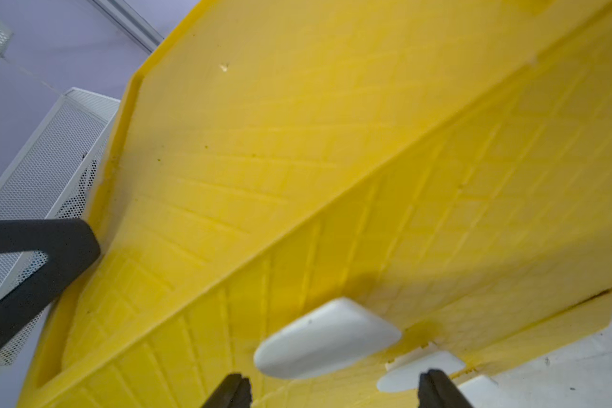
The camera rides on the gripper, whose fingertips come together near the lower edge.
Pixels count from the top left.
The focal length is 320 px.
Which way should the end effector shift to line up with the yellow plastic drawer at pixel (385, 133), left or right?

right

